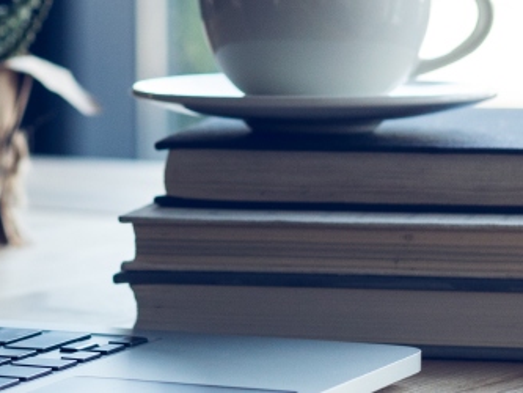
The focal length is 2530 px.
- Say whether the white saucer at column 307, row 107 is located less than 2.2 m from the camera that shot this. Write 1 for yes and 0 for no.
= 1
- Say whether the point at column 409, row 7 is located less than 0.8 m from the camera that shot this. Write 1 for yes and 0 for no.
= 0
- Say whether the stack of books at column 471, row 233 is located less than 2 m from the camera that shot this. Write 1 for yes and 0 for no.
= 1
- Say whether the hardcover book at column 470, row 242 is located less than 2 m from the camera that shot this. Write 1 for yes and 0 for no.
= 1
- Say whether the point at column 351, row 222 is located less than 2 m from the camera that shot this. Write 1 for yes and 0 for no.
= 1
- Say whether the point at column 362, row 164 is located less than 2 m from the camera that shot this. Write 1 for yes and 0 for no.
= 1
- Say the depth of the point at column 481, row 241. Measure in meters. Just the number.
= 0.907
